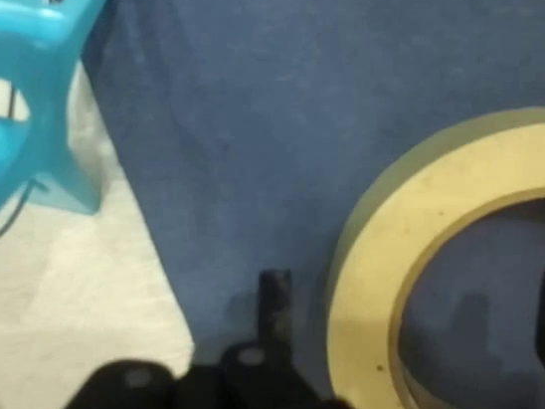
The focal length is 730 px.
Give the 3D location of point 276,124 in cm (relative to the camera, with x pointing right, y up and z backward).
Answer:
(0.1, 2.1, -19.3)

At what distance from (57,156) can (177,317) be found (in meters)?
0.086

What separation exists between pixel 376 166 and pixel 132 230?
0.071 meters

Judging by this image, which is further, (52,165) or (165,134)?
(165,134)

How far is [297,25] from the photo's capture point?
0.185 metres

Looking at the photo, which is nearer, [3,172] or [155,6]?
[3,172]

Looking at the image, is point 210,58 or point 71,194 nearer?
point 71,194

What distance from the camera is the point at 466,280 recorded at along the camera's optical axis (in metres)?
0.204

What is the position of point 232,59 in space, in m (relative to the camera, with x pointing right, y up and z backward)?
(-0.010, 0.037, -0.188)

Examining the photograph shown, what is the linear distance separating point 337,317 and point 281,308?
0.109 feet

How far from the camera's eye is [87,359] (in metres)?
0.223

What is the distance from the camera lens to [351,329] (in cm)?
17.3

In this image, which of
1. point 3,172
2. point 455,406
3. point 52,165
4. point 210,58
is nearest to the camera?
point 3,172

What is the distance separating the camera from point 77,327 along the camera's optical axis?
0.718ft

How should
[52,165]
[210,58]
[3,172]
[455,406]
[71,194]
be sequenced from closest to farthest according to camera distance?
[3,172] → [52,165] → [71,194] → [210,58] → [455,406]

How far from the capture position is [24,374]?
0.738ft

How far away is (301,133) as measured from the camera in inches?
7.61

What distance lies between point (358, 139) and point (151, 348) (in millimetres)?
89

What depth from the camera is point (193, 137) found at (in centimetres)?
19.5

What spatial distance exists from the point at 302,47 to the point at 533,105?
0.061 m

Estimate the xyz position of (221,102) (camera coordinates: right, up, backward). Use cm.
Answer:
(-1.3, 2.7, -19.2)

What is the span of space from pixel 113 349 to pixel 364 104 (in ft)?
0.345

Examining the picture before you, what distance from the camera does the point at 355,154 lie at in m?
0.194
